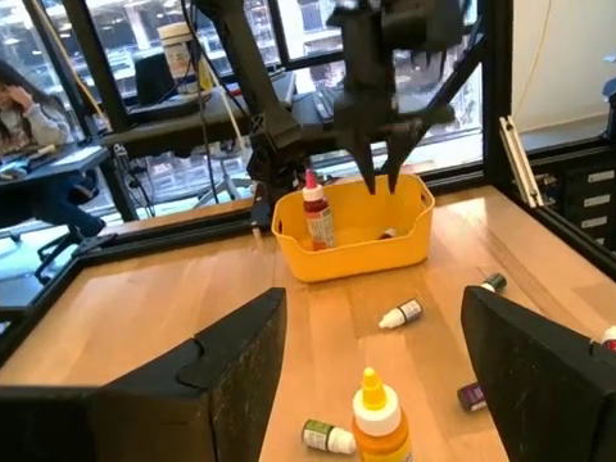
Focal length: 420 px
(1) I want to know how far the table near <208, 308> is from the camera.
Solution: 534 mm
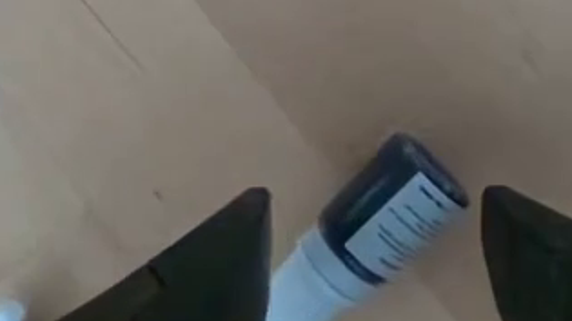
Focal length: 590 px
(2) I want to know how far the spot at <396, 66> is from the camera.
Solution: 115 mm
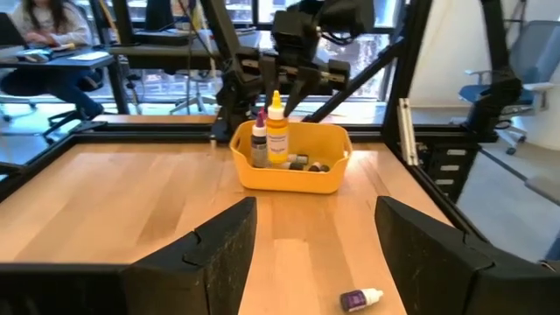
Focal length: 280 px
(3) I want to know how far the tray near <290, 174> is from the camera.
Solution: 464 mm
